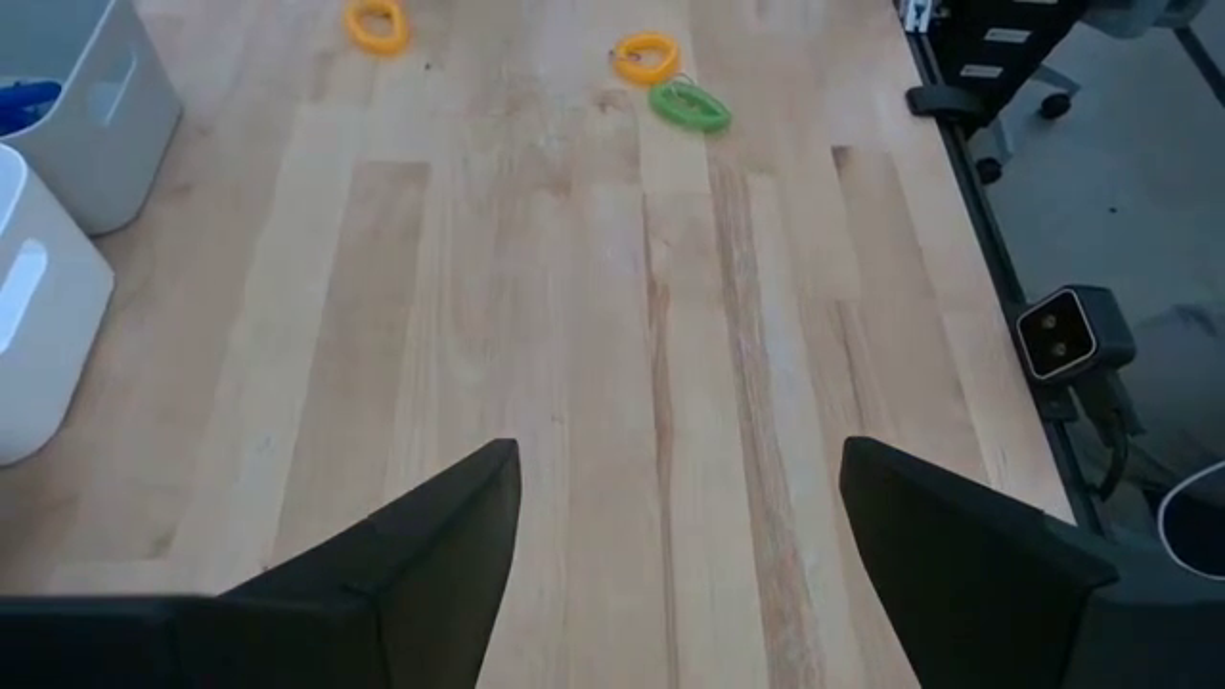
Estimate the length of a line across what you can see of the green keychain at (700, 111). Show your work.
Actual size ~ 6.2 cm
Edges: (653, 88), (728, 125)
Apparent size = sqrt((728 - 653)**2 + (125 - 88)**2) = 84 px
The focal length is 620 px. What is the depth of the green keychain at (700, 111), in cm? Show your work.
Distance = focal length * actual size / apparent size = 620 * 6.2 / 84 = 45.8 cm
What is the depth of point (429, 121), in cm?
41.9
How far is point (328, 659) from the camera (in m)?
0.05
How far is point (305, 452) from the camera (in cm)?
31.2
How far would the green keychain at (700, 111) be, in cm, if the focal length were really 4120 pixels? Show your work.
Distance = focal length * actual size / apparent size = 4120 * 6.2 / 84 = 304.1 cm
